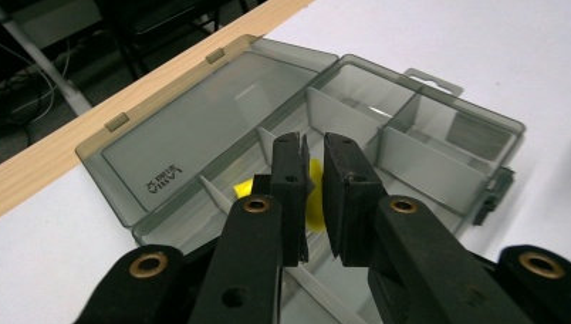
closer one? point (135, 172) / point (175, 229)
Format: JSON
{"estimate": "point (175, 229)"}
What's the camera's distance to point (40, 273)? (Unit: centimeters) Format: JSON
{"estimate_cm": 21.0}
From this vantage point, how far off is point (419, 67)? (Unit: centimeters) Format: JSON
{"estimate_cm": 27.9}
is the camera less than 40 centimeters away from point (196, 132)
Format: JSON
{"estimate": true}
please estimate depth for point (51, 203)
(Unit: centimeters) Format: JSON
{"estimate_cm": 24.6}
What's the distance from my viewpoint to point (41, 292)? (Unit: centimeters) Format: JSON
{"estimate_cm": 20.2}
